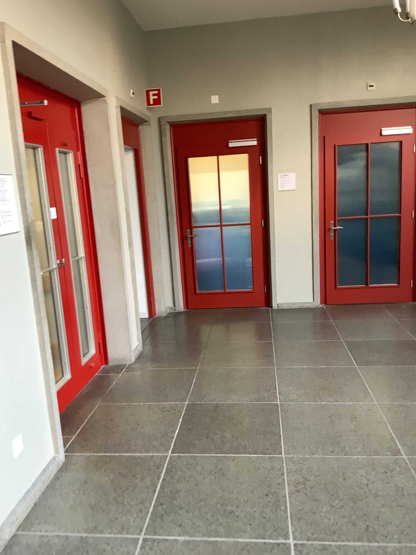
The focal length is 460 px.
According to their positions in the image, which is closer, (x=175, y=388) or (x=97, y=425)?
(x=97, y=425)

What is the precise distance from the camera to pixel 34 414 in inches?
100

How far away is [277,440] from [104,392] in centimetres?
152

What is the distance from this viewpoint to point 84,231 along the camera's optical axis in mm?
4051

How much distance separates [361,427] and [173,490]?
1289mm

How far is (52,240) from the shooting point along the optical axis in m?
3.42

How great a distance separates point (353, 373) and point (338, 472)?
4.56 ft

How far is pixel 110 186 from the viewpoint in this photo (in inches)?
162

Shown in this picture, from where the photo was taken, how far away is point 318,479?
248 cm

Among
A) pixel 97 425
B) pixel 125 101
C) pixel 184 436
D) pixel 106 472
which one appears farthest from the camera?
pixel 125 101

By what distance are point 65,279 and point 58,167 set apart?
2.85 feet

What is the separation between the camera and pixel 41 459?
2619mm

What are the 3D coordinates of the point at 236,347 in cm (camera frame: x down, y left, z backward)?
(71, -27, -460)

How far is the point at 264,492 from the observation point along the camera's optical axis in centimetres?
241

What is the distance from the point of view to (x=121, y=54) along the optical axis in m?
4.53

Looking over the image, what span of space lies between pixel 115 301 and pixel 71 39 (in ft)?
7.02

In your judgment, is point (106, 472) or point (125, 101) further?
point (125, 101)

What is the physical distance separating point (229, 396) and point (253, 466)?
0.90 m

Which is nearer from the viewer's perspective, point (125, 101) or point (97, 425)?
point (97, 425)

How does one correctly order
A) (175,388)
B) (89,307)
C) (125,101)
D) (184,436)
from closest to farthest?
(184,436) < (175,388) < (89,307) < (125,101)

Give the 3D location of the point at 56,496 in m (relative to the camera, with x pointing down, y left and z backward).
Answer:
(1.18, 0.82, -2.47)

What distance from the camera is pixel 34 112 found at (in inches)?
126

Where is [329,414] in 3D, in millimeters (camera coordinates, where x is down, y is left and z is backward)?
(947, -826, -3156)
